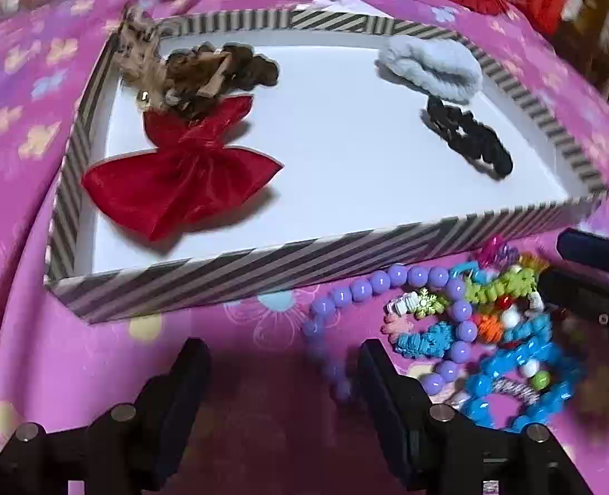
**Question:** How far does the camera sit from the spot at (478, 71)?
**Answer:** ~0.229 m

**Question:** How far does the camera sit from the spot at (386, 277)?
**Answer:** ~0.140 m

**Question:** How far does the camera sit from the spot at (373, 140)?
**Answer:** ~0.203 m

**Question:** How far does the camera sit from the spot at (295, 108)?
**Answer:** ~0.211 m

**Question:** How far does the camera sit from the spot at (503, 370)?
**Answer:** ~0.118 m

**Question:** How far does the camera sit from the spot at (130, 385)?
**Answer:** ~0.110 m

